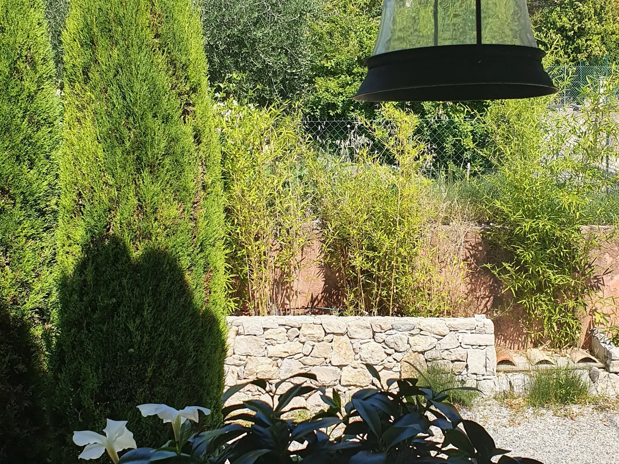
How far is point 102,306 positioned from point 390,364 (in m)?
2.28

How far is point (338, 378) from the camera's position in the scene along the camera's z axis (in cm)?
465

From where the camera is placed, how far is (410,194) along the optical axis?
4860mm

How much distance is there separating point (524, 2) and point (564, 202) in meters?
3.98

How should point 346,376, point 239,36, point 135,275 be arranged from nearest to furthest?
point 135,275, point 346,376, point 239,36

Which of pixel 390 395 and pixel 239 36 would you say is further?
pixel 239 36

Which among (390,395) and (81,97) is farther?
(81,97)

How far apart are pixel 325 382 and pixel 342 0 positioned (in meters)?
10.5

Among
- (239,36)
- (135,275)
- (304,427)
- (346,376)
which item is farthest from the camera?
(239,36)

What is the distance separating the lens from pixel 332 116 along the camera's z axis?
1030 cm

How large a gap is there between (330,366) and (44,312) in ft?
6.85

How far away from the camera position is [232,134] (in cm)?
473

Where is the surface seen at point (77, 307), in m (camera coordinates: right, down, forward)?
(-1.16, 0.38, 3.16)

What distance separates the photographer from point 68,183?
3.32 metres

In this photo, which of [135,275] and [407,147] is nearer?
[135,275]

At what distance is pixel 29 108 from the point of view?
10.9 ft

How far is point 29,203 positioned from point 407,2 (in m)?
2.69

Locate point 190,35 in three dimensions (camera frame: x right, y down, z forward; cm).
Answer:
(-68, -113, 362)

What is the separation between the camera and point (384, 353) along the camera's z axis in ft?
15.1

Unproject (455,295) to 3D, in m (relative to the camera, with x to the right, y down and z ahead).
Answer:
(1.21, 0.53, 5.11)

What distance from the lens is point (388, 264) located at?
4905 millimetres

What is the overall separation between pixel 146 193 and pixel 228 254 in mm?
1579

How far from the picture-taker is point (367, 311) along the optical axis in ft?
16.8
